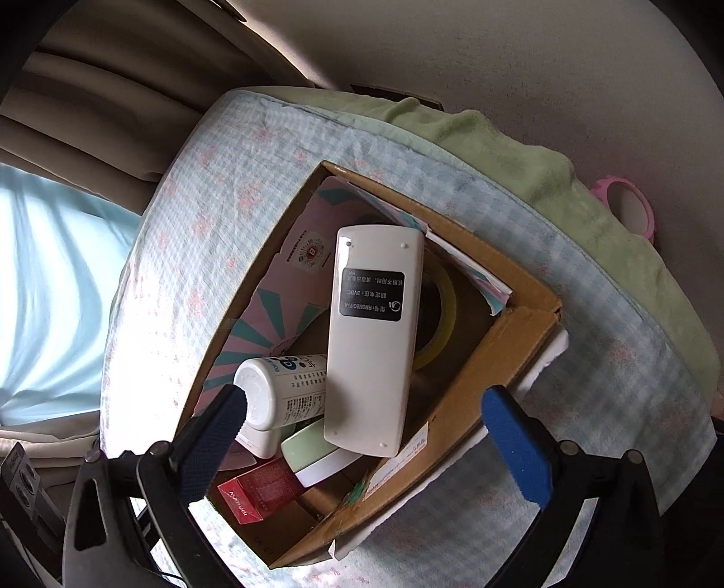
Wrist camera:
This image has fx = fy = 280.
[request] Would the white remote control at <378, 262> go between two walls 4 inches apart? Return a boolean.
[reply] true
[request] Which has the lower depth value, the box at <292, 533> or the white remote control at <378, 262>? Tell me briefly.
[reply] The white remote control is nearer the lens.
[request] Quick one: depth of the white bottle at <285, 388> (inches)? A rough figure will do. Tell me briefly.
[reply] I'd estimate 6 inches.
